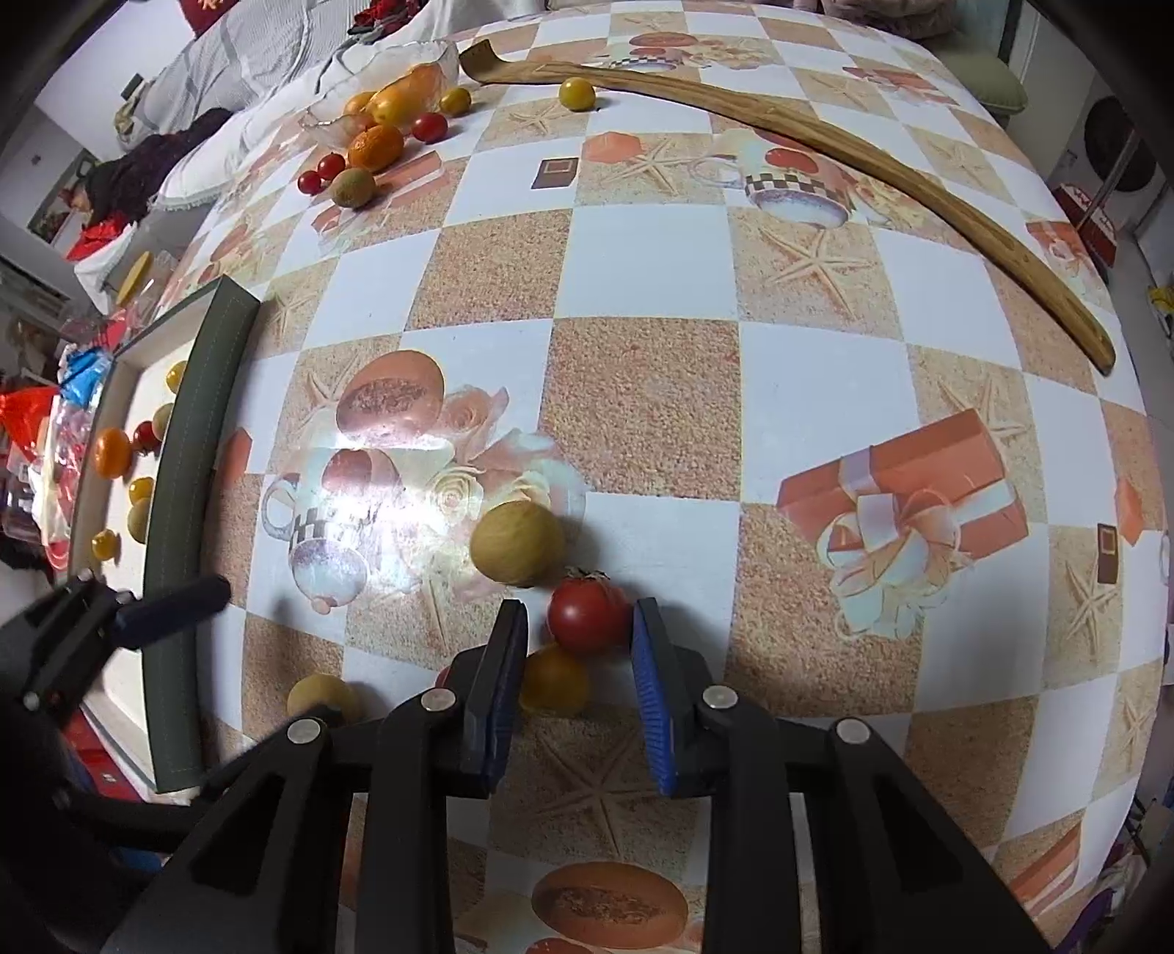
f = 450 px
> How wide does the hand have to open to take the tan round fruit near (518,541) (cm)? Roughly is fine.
It's about 3 centimetres across.
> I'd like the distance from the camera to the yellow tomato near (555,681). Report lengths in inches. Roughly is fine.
4 inches from the camera.
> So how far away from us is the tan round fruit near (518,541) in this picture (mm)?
Somewhere near 118 millimetres.
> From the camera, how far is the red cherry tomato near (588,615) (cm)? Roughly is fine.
Around 11 centimetres.
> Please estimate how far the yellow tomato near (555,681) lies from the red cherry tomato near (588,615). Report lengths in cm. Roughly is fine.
It comes to 2 centimetres.
